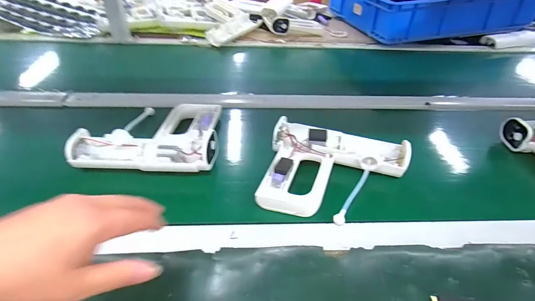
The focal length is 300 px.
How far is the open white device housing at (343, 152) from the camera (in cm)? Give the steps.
Opposite edges: (271, 141), (407, 168)
Actual size: about 20.9 cm
Size in pixels = sqrt((407 - 271)^2 + (168 - 141)^2) = 139 px
Depth = focal length * actual size / size in pixels = 300 * 20.9 / 139 = 45.1 cm
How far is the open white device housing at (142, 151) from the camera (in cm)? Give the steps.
Opposite edges: (64, 145), (218, 145)
Actual size: about 25.9 cm
Size in pixels = 218 - 64 = 154 px
Depth = focal length * actual size / size in pixels = 300 * 25.9 / 154 = 50.5 cm
